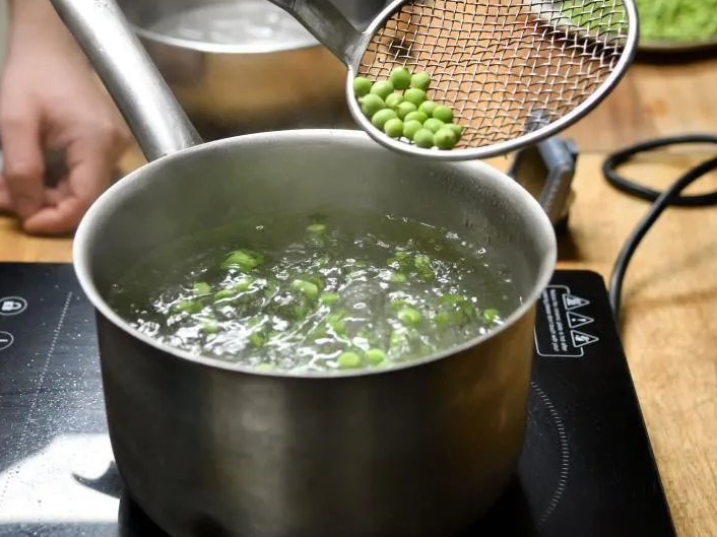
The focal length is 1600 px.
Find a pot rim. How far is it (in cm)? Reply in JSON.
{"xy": [291, 137], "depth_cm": 61.2}
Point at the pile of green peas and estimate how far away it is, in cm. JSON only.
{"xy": [407, 110], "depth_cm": 62.0}
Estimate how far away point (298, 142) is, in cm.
61.3
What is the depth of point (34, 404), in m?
0.639
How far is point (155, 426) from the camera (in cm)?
54.3
